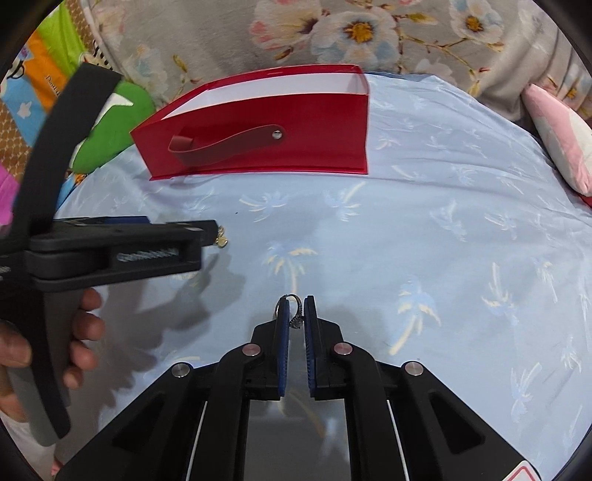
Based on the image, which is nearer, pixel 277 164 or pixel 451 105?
pixel 277 164

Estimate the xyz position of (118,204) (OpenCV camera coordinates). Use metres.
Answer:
(-0.288, -0.071, 0.281)

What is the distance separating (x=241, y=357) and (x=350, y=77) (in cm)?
45.7

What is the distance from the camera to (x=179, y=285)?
0.174 metres

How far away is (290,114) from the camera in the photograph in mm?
204

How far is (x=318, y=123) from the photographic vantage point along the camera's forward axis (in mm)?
207

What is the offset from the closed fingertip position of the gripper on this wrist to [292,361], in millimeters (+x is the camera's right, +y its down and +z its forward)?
(-4, 33, 1)

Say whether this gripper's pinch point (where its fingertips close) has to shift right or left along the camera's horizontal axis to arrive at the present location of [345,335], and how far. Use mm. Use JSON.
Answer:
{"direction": "right", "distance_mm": 29}

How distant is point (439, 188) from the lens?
213mm

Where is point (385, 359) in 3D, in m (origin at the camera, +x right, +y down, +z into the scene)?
(0.054, 0.068, 0.122)

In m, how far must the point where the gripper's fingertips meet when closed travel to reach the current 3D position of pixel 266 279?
0.049

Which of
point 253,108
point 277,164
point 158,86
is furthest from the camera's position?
point 158,86

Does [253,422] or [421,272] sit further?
[421,272]

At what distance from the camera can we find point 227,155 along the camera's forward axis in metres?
0.232

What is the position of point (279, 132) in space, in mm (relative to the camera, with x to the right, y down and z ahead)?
(-19, -123, 222)

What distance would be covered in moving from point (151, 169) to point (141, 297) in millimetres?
227

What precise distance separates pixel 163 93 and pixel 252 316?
743mm

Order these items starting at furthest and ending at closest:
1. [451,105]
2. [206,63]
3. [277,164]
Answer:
[206,63], [451,105], [277,164]

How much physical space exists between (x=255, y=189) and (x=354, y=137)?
0.391 ft

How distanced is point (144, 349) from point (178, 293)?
0.057 m

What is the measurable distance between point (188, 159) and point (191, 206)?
5.6cm

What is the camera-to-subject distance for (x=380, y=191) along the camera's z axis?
0.215 meters

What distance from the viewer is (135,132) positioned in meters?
0.235

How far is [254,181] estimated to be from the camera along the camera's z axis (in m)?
0.249

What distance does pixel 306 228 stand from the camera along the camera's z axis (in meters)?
0.196

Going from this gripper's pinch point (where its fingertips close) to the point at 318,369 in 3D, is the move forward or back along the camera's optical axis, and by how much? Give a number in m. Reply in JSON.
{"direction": "back", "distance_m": 0.057}
